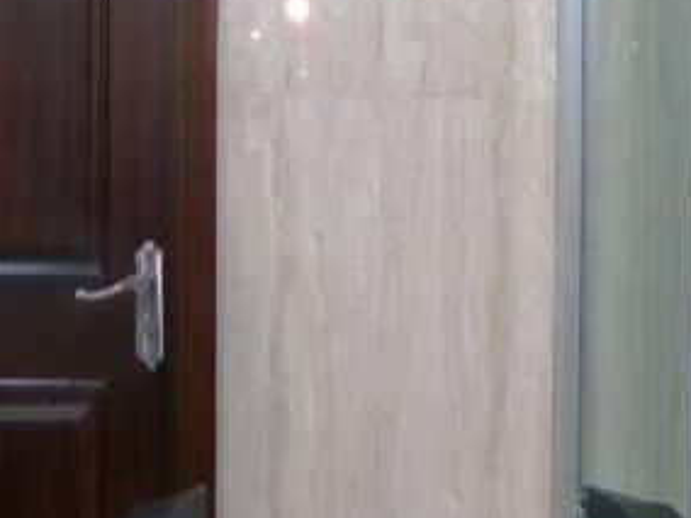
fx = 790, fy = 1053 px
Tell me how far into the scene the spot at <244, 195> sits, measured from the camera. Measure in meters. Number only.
1.127

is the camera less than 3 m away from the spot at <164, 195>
yep

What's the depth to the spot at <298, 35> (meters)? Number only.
1.127

